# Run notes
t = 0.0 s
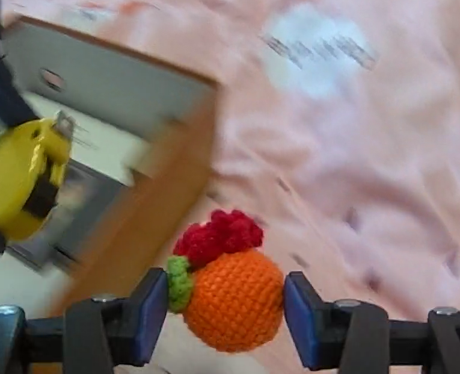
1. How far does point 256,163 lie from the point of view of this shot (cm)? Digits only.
41.1
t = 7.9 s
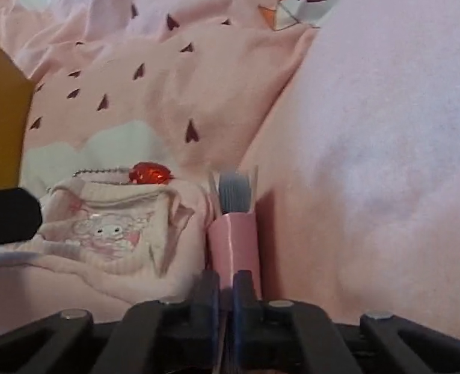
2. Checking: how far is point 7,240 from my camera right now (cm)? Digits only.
13.8
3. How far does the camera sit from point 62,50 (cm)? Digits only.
42.3
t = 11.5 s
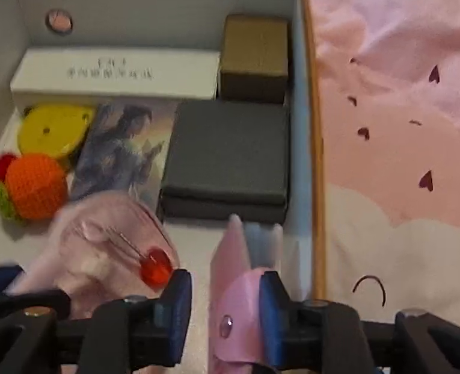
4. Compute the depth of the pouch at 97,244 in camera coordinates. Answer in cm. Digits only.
18.8
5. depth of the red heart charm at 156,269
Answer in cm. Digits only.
19.9
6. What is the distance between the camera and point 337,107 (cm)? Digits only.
32.9
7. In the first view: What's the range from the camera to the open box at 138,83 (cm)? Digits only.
35.6
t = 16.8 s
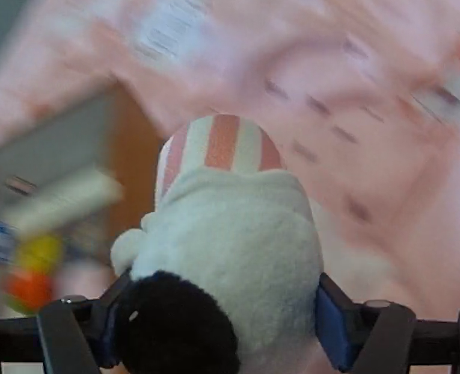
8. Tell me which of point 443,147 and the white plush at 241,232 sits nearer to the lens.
white plush at 241,232
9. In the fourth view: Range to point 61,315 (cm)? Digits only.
9.1
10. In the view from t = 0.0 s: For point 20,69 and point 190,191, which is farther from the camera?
point 20,69
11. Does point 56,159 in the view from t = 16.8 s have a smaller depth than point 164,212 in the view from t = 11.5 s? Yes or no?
no
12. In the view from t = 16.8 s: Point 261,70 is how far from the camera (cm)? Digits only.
47.3
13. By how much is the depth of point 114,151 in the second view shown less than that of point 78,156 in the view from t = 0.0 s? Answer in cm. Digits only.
7.7
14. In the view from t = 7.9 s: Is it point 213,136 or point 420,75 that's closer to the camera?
point 420,75
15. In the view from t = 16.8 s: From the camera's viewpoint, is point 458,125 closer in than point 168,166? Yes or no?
no
